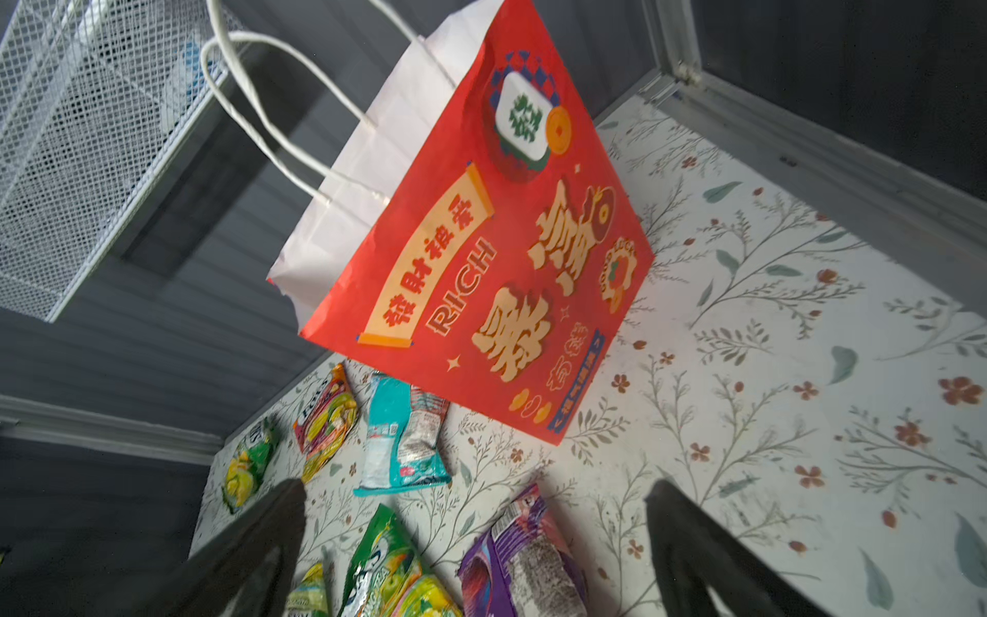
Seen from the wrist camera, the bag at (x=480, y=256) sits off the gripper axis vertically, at 0.018 m up.
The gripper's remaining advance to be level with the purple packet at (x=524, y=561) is 0.099 m.
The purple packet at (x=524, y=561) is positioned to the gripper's right.
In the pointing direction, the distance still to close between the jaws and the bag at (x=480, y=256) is 0.136 m.
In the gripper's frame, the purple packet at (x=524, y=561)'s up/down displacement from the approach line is 0.207 m down.
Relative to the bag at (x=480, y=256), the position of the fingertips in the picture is lower.
